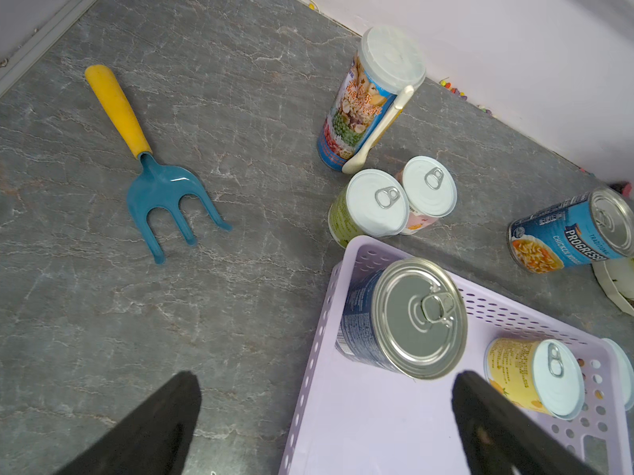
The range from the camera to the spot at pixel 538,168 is 48.6 cm.
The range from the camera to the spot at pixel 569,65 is 41.6 cm.
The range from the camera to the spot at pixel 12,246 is 23.7 cm.
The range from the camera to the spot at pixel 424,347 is 19.7 cm.
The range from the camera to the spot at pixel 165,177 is 27.9 cm.
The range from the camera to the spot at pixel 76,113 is 28.2 cm.
